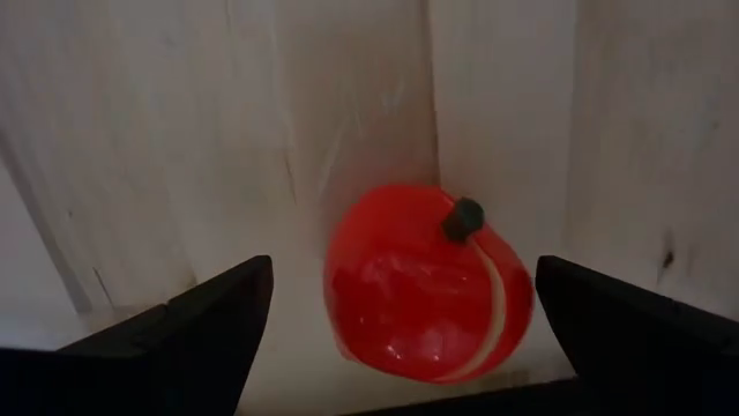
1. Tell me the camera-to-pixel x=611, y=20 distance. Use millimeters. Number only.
116
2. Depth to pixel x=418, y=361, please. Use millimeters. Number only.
94
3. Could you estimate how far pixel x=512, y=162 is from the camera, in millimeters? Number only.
129
